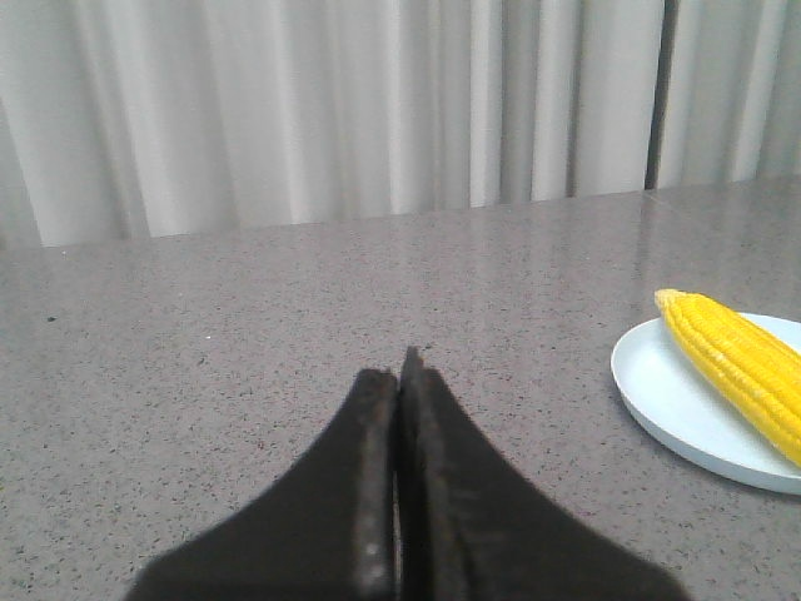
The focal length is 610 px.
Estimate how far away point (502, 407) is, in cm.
42.0
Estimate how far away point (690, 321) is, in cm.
43.1
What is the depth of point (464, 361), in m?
0.475
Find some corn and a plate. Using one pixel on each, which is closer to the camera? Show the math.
Corn: pixel (755, 369), depth ~ 37.6 cm
Plate: pixel (668, 397), depth ~ 41.4 cm
Depths: 37.6 < 41.4
Closer to the camera: corn
